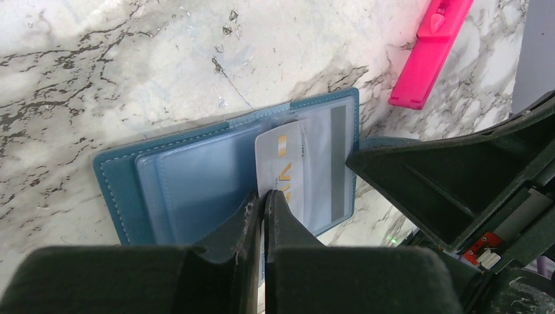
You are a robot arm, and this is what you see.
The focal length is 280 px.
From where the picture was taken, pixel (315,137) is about 17.6 cm away.
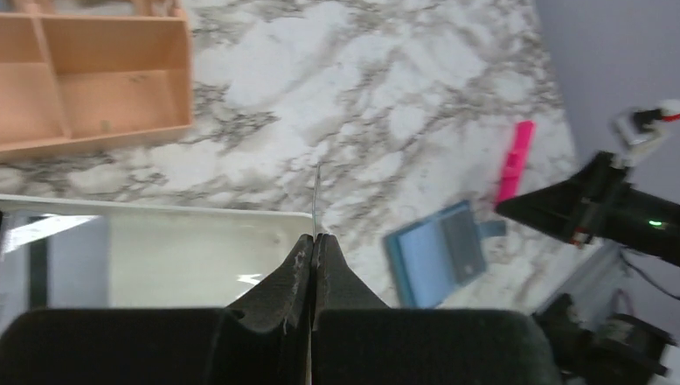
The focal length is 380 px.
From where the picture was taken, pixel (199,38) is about 34.4 cm away.
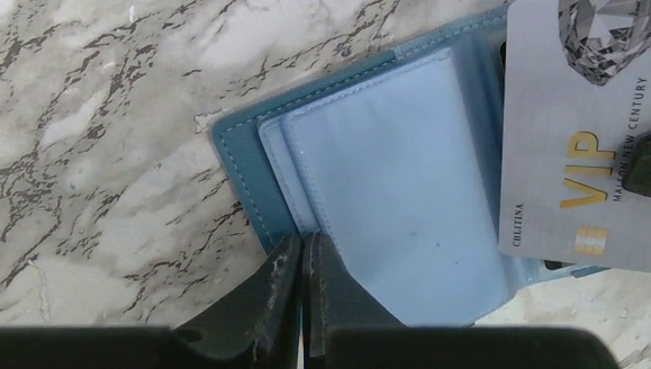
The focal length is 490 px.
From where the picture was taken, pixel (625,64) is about 11.8 cm away.
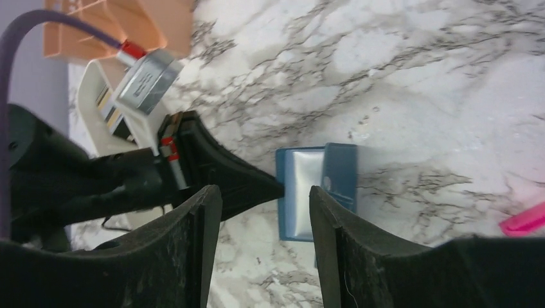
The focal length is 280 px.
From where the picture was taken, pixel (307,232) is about 27.2 cm away.
